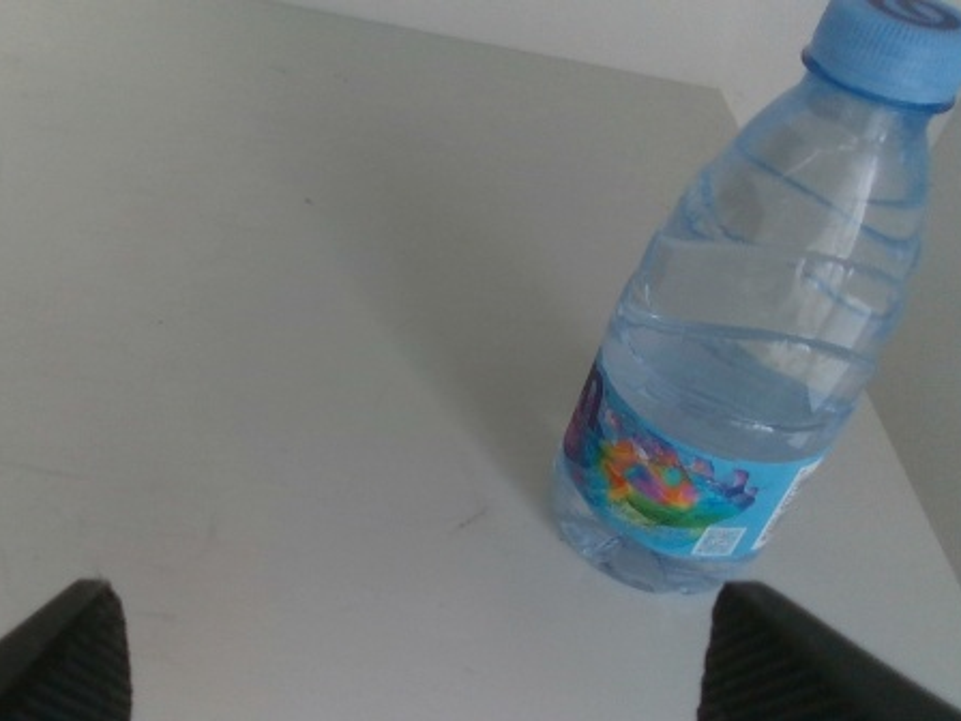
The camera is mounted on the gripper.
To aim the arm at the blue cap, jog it 0.10 m to the right and 0.07 m up.
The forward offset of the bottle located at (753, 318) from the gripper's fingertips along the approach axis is 0.12 m.
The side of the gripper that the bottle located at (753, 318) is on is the right.
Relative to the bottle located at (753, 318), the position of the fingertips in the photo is lower.
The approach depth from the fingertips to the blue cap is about 0.10 m.
